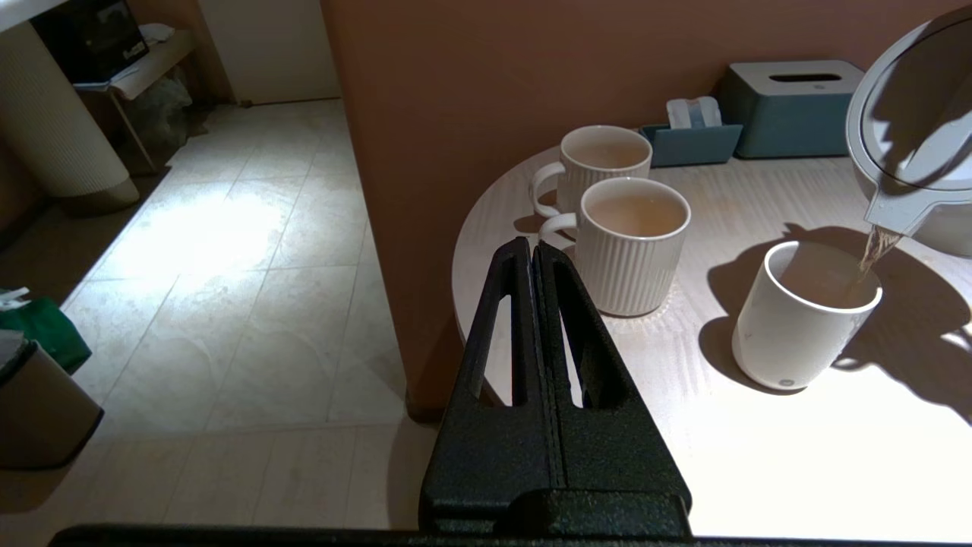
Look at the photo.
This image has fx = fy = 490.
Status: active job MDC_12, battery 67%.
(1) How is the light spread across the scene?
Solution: Unevenly, with bright patches and dark shadows
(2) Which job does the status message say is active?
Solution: The active job is MDC_12.
(3) Need to know how long the plain white cup near (800, 316) is before moving on. Report lengths in centimetres.
Solution: 11.9
(4) How far from the camera would you say the tilted kettle near (912, 137) is, in centimetres?
Solution: 32.2
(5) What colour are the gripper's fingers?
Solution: Black
(6) Work out how far the plain white cup near (800, 316) is from the camera's viewpoint. Report lengths in centimetres.
Solution: 33.2
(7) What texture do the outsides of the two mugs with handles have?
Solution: They have vertical ridges running down their sides.
